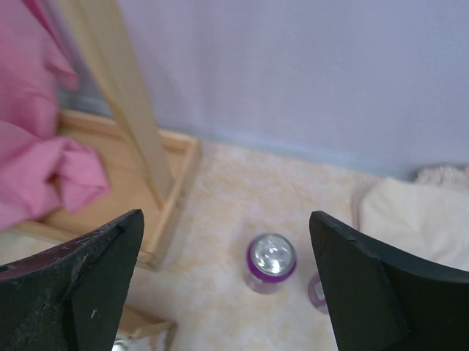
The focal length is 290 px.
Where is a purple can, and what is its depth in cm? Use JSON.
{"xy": [271, 262], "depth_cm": 35.0}
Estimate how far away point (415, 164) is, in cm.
55.7
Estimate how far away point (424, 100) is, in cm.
43.8
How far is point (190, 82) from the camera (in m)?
0.52
